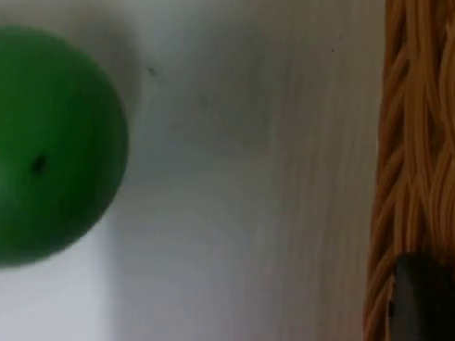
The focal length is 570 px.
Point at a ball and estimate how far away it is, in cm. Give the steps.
Position in the image: (19, 146)
Endpoints: (30, 29), (30, 262)
Span in pixels = 262 - 29 = 233 px
Physical span: about 4.1 cm
Depth = focal length * physical span / span in pixels = 570 * 4.1 / 233 = 10.0 cm
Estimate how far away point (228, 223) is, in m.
0.161
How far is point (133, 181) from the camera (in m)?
0.143
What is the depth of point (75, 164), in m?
0.097
